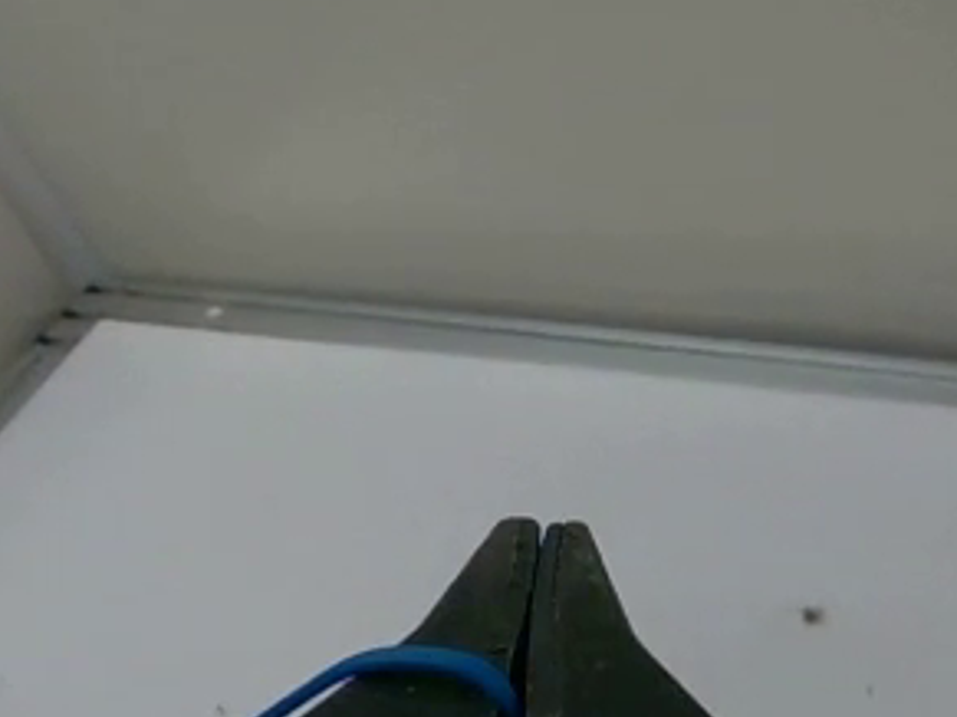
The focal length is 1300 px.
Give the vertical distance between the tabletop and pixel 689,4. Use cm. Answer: 21.4 centimetres
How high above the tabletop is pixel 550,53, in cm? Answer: 18.7 centimetres
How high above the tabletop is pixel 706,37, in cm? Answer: 19.6 centimetres
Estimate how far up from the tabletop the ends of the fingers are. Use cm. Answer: 38.9 centimetres
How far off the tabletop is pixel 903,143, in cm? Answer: 13.6 centimetres
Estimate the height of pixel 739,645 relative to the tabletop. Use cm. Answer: 0.0 centimetres
